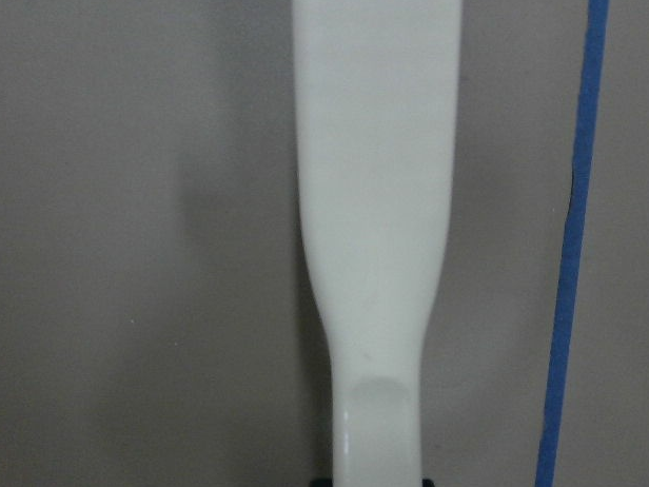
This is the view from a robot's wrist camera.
Of the surface at (159, 332) and the surface at (400, 235), the one sitting further away is the surface at (159, 332).
The depth at the surface at (571, 131) is 24.2 centimetres.
The surface at (48, 136) and the surface at (400, 235) are 19.9 centimetres apart.
The distance from the surface at (57, 73) to the surface at (159, 332) is 13.7 centimetres.
The segment joining the surface at (158, 152) and the surface at (1, 156) has a length of 7.8 centimetres.
Along the camera's viewing axis, the surface at (158, 152) is 24.2 centimetres out.
The distance between the lens and the surface at (1, 156) is 24.1 centimetres.
The camera sees the surface at (57, 73) at a depth of 23.5 centimetres.
